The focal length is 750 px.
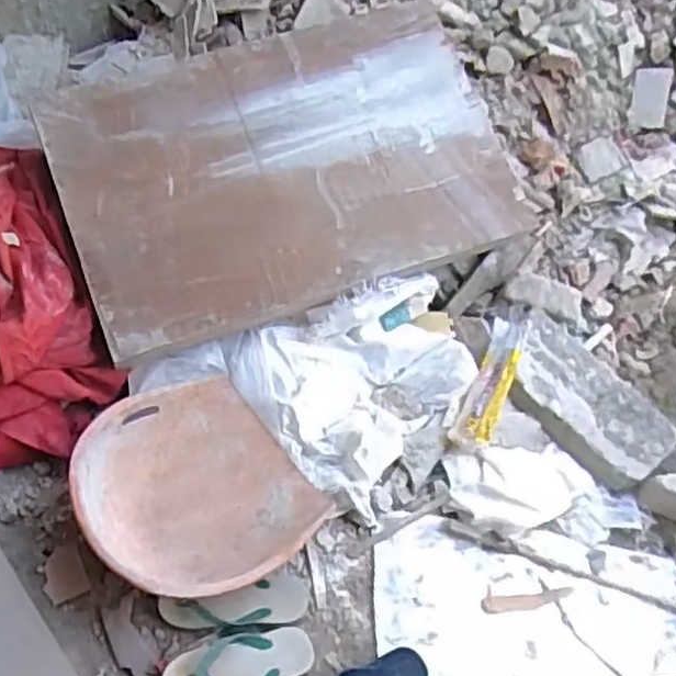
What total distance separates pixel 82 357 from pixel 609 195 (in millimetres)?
1274

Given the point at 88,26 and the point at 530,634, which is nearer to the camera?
the point at 530,634

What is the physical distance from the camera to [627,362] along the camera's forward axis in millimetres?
1844

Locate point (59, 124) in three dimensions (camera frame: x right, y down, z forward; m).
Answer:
(-0.581, -0.446, 1.479)

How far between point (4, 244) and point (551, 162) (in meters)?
1.26

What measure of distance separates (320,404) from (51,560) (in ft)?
2.00

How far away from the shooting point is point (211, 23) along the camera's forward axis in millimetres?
1702

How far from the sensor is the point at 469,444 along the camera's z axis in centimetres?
157.7

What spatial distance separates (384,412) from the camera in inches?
63.58

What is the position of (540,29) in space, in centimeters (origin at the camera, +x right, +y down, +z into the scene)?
(47.2, -74.2, 185.7)

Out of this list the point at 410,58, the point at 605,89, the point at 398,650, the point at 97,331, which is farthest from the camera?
the point at 605,89

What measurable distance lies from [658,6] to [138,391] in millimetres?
1547

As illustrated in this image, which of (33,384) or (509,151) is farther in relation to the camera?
(509,151)

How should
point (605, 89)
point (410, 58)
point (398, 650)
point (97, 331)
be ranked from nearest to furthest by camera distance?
point (398, 650) < point (97, 331) < point (410, 58) < point (605, 89)

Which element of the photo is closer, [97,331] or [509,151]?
[97,331]

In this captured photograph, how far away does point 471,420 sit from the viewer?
1.60 metres

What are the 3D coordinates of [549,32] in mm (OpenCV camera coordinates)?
(496, -739, 1874)

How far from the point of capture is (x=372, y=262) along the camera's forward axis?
5.172 feet

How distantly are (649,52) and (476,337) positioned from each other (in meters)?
0.83

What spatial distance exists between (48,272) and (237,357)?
421mm

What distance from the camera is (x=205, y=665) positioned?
1236 millimetres

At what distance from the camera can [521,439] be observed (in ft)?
5.31

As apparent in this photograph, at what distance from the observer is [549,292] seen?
5.846 ft
